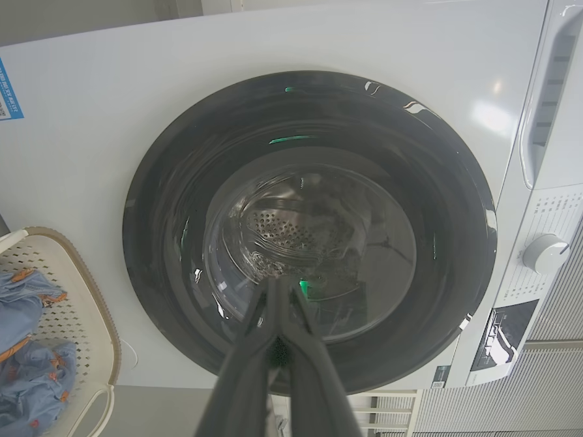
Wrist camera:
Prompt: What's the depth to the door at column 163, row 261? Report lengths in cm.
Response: Roughly 41.9 cm.

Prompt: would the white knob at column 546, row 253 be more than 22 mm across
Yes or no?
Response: Yes.

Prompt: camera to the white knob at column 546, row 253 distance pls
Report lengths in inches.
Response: Roughly 15.8 in.

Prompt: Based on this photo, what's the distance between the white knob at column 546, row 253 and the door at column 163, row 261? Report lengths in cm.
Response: Roughly 49.2 cm.

